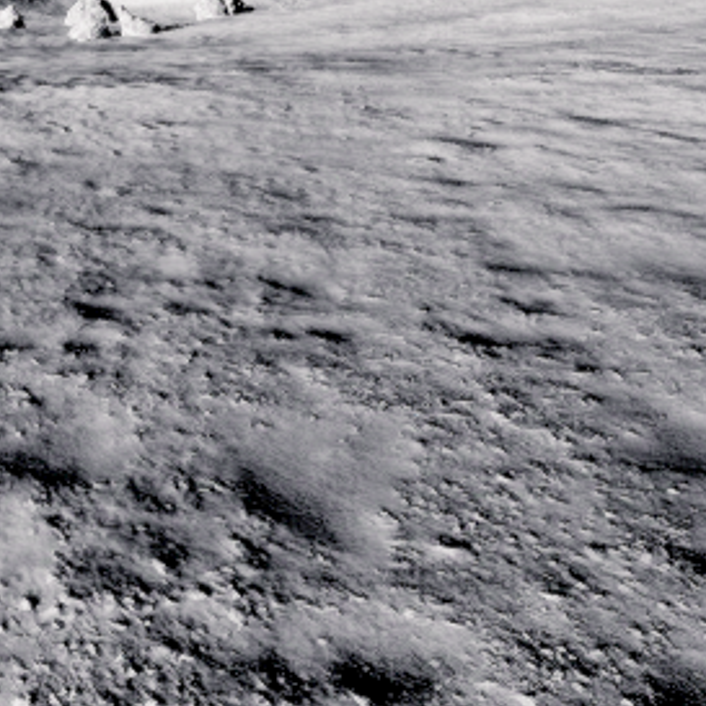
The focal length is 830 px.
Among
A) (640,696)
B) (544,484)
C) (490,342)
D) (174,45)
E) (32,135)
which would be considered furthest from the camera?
(174,45)

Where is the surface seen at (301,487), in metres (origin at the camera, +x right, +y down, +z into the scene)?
(-0.33, 0.81, 4.94)

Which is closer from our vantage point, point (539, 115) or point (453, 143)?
point (453, 143)

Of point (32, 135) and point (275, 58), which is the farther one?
point (275, 58)

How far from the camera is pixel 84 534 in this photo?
14.4 feet

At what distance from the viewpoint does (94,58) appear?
137 feet

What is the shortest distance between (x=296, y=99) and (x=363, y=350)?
52.0 feet

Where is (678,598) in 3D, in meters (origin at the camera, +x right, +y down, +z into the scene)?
(1.53, 1.18, 4.17)

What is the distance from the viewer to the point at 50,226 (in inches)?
424

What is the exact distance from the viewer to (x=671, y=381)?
6554 millimetres

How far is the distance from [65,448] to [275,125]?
13901 mm

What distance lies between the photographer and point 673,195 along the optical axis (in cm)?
1200

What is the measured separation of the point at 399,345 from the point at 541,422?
164 centimetres

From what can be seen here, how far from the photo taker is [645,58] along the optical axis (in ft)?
81.0

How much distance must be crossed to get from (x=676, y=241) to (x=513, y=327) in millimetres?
3517

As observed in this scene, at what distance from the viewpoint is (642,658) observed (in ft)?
12.4

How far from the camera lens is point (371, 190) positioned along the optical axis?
1250 centimetres

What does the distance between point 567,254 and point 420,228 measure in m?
1.89

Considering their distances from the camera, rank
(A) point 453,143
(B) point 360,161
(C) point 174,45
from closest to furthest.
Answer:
(B) point 360,161 < (A) point 453,143 < (C) point 174,45

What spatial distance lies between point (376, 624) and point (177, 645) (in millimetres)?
923

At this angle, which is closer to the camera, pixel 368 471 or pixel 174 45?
pixel 368 471

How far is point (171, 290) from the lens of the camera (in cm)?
837

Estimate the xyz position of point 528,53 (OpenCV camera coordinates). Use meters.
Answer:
(5.53, -9.77, 28.11)
